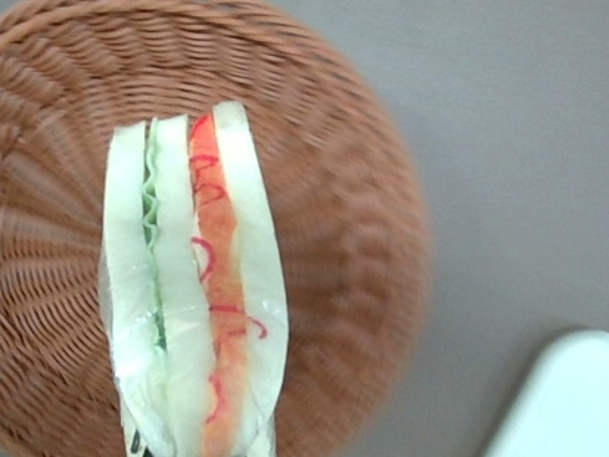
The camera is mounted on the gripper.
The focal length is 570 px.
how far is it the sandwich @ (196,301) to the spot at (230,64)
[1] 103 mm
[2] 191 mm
2
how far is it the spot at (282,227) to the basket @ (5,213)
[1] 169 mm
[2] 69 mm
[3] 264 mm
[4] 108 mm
1
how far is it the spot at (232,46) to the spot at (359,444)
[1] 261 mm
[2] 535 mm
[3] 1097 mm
1
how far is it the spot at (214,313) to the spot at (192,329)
7 mm
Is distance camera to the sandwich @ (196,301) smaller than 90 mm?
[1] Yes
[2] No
2
